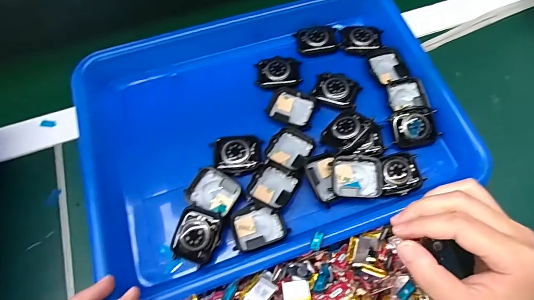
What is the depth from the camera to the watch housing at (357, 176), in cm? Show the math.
Opposite edges: (332, 176), (382, 176)
Physical size across the line of sight ≈ 4.3 cm
Size in pixels = 382 - 332 = 50 px
Focal length ≈ 330 px
Distance from the camera = focal length · physical size / size in pixels = 330 · 4.3 / 50 = 28.4 cm
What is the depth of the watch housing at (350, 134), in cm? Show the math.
Opposite edges: (362, 115), (337, 153)
Physical size across the line of sight ≈ 4.1 cm
Size in pixels = √((362 - 337)² + (153 - 115)²) = 45 px
Distance from the camera = focal length · physical size / size in pixels = 330 · 4.1 / 45 = 30.1 cm
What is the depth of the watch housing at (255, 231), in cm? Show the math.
Opposite edges: (234, 236), (283, 219)
Physical size across the line of sight ≈ 4.3 cm
Size in pixels = √((283 - 234)² + (236 - 219)²) = 52 px
Distance from the camera = focal length · physical size / size in pixels = 330 · 4.3 / 52 = 27.3 cm
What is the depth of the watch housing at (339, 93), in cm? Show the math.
Opposite edges: (316, 81), (356, 98)
Physical size across the line of sight ≈ 4.2 cm
Size in pixels = √((356 - 316)² + (98 - 81)²) = 43 px
Distance from the camera = focal length · physical size / size in pixels = 330 · 4.2 / 43 = 32.2 cm
